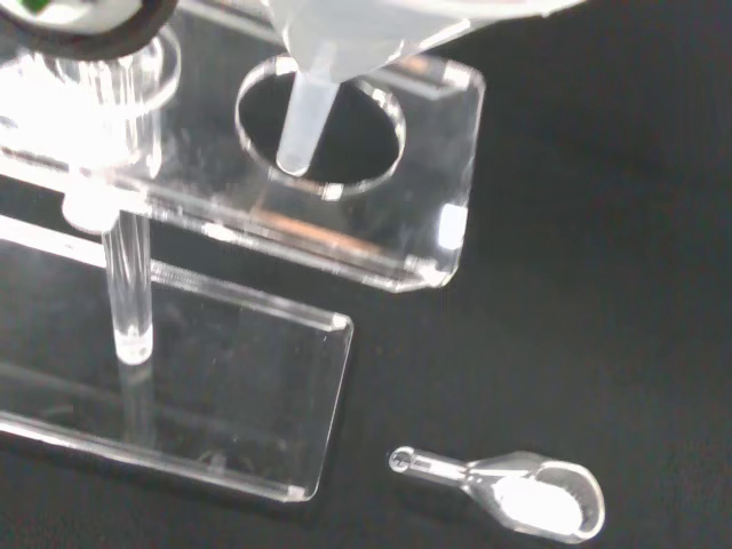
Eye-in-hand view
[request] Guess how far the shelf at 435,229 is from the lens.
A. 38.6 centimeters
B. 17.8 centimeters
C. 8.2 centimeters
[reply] B
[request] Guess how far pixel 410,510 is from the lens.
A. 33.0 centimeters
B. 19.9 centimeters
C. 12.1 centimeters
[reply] A
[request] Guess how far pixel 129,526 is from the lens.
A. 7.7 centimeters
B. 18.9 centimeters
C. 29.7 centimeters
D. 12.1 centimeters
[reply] C
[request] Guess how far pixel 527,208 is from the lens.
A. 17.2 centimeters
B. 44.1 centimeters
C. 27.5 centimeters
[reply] B
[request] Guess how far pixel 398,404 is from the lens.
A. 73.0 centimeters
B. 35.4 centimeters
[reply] B
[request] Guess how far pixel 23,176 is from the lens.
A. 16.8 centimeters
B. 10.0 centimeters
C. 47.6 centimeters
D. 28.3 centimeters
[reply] A
